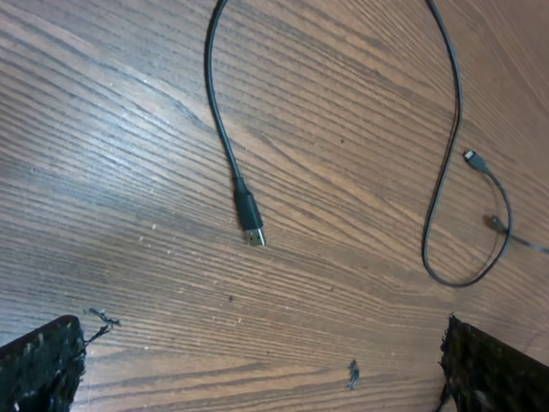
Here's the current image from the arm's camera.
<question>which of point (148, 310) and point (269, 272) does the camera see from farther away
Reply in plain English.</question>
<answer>Point (269, 272), it's more distant.</answer>
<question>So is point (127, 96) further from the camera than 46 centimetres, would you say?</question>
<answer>No</answer>
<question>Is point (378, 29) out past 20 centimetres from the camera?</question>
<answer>Yes</answer>
